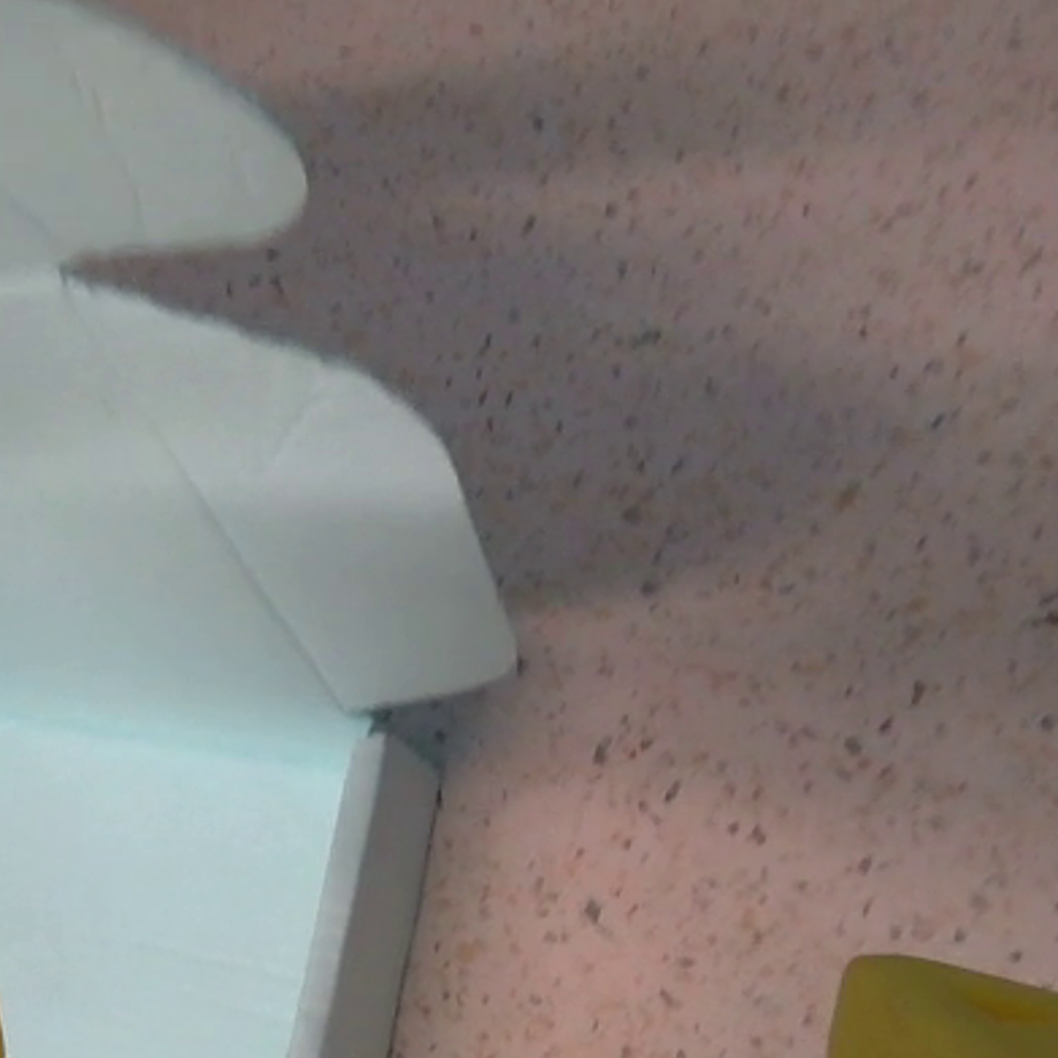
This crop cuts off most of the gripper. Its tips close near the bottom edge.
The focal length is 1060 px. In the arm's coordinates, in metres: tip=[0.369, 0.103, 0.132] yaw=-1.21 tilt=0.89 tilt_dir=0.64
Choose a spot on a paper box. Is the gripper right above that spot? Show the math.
Paper box: pixel (112, 558)
Where the gripper would land: (618, 1025)
Error right in the picture ≈ -0.060 m
Error up in the picture ≈ 0.068 m
Picture right, in the arm's axes = (cos(yaw), sin(yaw)) = (cos(-1.21), sin(-1.21)) = (0.353, -0.936)
Picture up, in the arm's axes = (-sin(yaw), cos(yaw)) = (0.936, 0.353)
Move = error right × picture right + error up × picture up = -0.060 × (0.353, -0.936) + 0.068 × (0.936, 0.353) = (0.042, 0.080) m
New position = tip + move = (0.369, 0.103) + (0.042, 0.080) = (0.411, 0.183) m
Length of the move = √(0.042² + 0.080²) = 0.090 m
Lined up (within 0.02 m)? 0.090 ≥ 0.02, so no
